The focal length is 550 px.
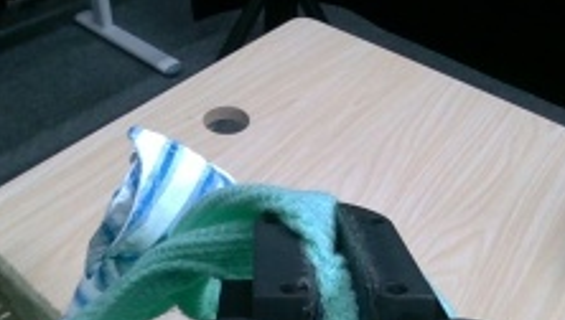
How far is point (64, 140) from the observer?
1.549 metres

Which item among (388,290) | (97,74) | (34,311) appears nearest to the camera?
(388,290)

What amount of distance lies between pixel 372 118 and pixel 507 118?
157mm

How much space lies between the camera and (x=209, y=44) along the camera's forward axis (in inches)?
78.60

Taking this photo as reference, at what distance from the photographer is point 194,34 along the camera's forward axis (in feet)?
6.694

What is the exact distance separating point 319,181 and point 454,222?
0.427 ft

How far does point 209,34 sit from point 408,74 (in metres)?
1.460

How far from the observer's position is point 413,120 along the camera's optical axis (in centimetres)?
62.1

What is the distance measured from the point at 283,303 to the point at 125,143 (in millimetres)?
506

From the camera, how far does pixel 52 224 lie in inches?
18.49

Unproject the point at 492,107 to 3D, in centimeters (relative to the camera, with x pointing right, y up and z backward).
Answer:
(24.2, 5.9, -65.0)

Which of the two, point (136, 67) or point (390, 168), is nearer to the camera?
point (390, 168)

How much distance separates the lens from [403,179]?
54.8 centimetres

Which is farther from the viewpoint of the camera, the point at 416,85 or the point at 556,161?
the point at 416,85

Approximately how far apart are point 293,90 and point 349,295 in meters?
0.570

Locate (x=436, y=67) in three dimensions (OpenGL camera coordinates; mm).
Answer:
(481, 287, -1776)

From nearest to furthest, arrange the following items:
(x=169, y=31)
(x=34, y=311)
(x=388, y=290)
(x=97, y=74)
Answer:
(x=388, y=290) < (x=34, y=311) < (x=97, y=74) < (x=169, y=31)

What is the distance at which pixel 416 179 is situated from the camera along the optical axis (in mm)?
549

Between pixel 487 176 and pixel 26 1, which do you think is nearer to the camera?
pixel 487 176

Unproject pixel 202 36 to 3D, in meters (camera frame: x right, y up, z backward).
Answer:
(-0.287, 0.437, -2.023)

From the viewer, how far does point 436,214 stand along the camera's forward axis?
51.3 centimetres

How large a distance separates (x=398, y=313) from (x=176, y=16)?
216.4 centimetres

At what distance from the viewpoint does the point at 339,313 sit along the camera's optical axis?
8.5cm
